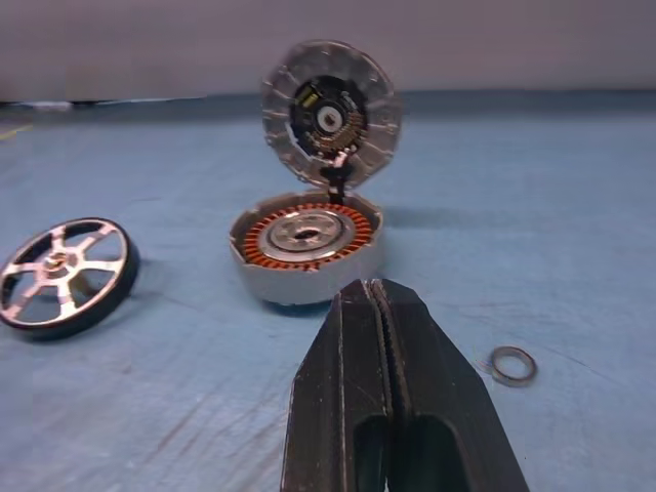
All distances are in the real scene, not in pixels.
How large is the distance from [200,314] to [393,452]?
0.181 metres

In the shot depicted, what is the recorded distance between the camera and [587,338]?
185 mm

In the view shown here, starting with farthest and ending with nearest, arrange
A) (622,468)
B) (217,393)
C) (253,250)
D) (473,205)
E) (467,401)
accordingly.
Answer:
(473,205) → (253,250) → (217,393) → (622,468) → (467,401)

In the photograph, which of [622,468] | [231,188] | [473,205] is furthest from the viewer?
[231,188]

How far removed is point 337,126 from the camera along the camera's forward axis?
237 millimetres

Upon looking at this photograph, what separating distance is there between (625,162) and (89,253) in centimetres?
40.0

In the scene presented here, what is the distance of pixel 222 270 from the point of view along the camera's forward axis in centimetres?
25.8

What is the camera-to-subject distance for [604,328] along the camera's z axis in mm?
188

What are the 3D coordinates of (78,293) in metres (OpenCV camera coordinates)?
(-0.152, 0.028, 0.246)

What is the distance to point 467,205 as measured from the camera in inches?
11.01

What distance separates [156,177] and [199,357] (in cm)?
24.6

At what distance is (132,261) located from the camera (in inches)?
10.29

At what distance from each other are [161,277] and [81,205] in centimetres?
16.3

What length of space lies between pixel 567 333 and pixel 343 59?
17.9cm

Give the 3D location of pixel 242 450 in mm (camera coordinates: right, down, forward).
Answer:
(-33, 81, 160)

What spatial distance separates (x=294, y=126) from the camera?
244 mm

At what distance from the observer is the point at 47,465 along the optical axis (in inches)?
6.44

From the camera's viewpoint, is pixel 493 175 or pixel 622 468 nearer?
pixel 622 468

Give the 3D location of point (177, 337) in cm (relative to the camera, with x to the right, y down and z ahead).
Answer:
(-7.8, 4.8, 21.4)

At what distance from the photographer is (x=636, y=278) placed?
8.25 inches

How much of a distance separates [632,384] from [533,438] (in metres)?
0.052

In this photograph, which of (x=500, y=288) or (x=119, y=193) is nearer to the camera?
(x=500, y=288)

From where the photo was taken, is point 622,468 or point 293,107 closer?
point 622,468
